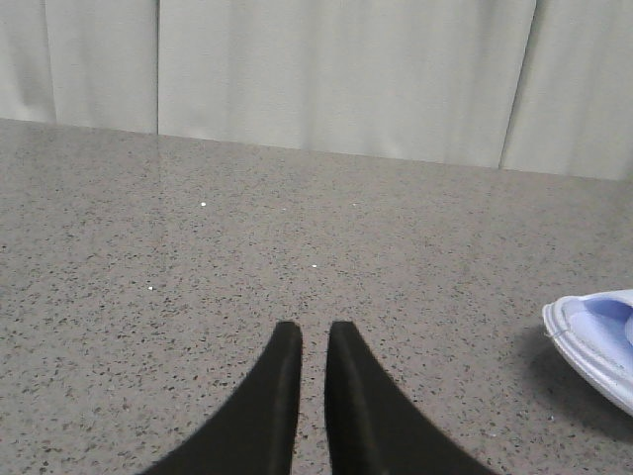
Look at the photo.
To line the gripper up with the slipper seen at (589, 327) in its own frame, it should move 14.8 cm right and 7.5 cm down.
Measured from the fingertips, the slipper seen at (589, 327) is 20.8 cm away.
